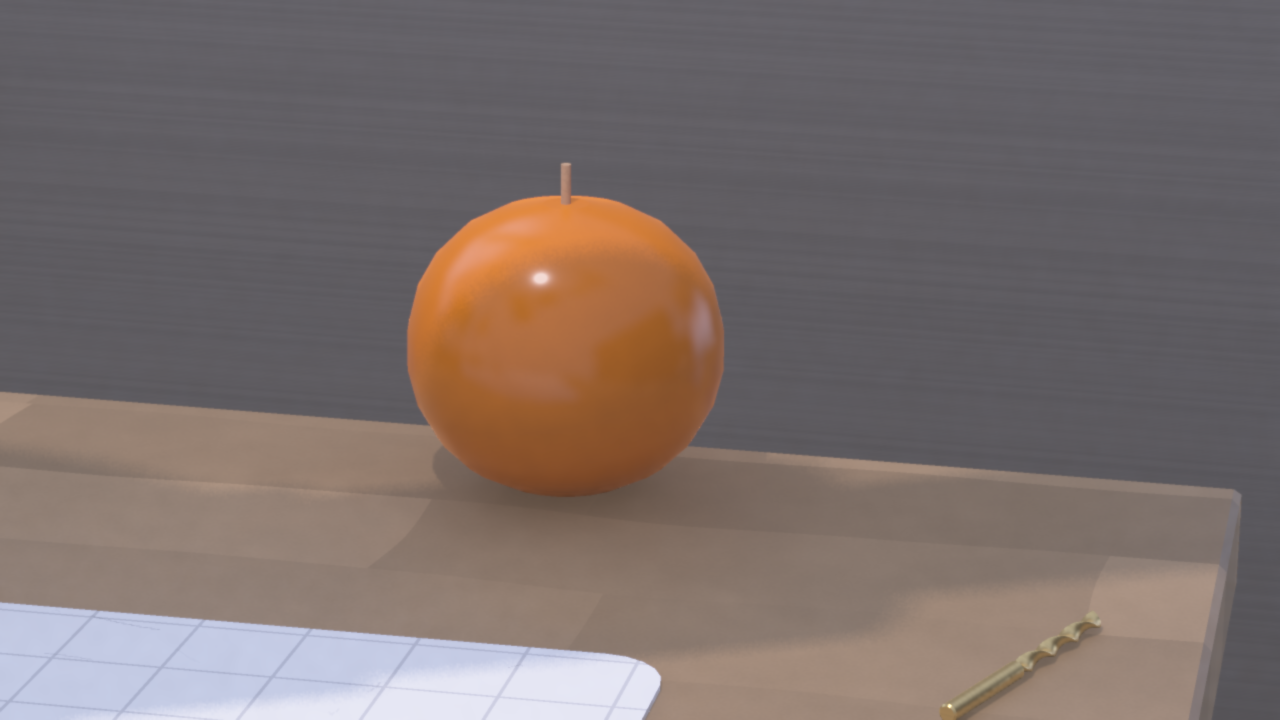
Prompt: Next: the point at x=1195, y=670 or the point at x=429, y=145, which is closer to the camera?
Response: the point at x=1195, y=670

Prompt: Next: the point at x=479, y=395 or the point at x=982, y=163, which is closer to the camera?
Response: the point at x=479, y=395

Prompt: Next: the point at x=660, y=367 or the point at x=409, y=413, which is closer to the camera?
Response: the point at x=660, y=367

